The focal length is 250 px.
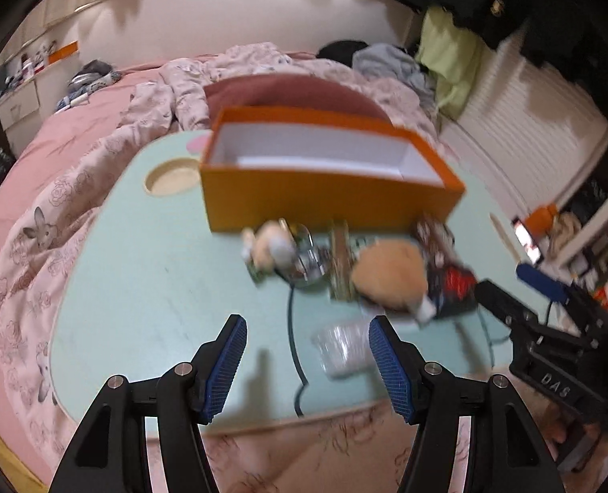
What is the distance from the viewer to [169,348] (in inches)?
5.50

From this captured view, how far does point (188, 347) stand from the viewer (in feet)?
0.470

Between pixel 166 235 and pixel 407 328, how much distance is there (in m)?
0.220

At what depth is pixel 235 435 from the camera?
0.366 ft

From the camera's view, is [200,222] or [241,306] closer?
[241,306]

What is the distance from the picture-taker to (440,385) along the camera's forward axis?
0.060 m

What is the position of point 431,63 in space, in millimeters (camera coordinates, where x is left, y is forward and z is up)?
(-520, 705, 767)

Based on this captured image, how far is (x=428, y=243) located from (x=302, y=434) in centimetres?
19.1

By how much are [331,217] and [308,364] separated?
0.122 meters

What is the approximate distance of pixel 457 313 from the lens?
19.1 cm

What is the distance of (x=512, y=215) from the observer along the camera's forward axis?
0.596 m

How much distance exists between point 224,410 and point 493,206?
48.0 cm

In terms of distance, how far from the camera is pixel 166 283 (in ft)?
0.554

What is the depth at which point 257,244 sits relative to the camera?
17.2 centimetres

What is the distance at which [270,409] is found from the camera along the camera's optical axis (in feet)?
0.417

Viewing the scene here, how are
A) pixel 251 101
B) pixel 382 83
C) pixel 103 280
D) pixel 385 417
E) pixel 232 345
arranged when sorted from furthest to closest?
pixel 382 83, pixel 251 101, pixel 103 280, pixel 385 417, pixel 232 345

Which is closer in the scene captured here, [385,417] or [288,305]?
[385,417]

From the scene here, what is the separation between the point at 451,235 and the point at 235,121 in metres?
0.282

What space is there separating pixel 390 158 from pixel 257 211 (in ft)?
0.696

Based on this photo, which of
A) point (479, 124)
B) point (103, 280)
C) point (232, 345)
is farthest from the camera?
point (479, 124)

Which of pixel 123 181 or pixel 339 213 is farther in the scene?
pixel 123 181

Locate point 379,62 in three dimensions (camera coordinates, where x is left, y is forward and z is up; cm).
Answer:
(-34.7, 87.1, 86.5)

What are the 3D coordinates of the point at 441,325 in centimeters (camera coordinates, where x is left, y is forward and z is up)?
(-11.9, 18.1, -6.8)
